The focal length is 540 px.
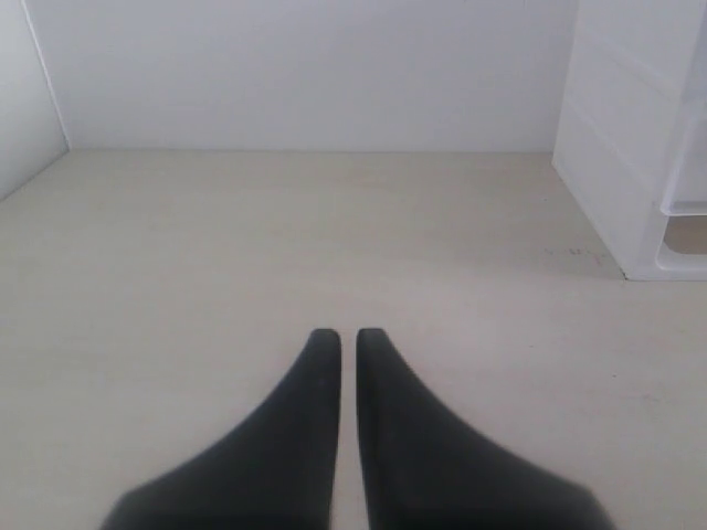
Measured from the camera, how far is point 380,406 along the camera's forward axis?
8.2 cm

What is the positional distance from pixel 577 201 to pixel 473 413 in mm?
277

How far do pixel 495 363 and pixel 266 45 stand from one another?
412mm

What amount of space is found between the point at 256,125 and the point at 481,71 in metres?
0.254

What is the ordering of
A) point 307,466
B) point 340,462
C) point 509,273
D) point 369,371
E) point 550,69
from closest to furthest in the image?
point 307,466 < point 369,371 < point 340,462 < point 509,273 < point 550,69

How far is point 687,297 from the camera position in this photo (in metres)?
0.387

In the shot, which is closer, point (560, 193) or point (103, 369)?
point (103, 369)

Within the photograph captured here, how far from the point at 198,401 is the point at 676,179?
0.345 metres

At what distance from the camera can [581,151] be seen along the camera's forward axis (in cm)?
49.6

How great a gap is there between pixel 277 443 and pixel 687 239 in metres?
0.441

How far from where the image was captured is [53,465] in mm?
286

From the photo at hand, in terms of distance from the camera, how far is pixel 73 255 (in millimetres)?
459

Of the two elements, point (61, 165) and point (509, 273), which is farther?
point (61, 165)

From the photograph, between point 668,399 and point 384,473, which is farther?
point 668,399

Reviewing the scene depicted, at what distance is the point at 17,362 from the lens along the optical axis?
1.152ft

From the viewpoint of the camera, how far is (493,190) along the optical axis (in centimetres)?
53.6

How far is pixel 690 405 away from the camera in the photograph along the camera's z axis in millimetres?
306

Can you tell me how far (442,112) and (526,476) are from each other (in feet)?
1.864

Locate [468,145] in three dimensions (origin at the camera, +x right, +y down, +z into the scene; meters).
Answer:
(0.133, -0.108, 0.616)

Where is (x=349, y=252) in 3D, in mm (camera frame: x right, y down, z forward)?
(-1, 10, 449)

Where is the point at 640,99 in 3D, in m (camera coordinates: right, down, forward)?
(0.201, -0.098, 0.382)

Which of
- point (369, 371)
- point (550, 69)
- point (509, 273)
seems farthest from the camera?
point (550, 69)

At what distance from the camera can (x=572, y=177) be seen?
20.46 inches
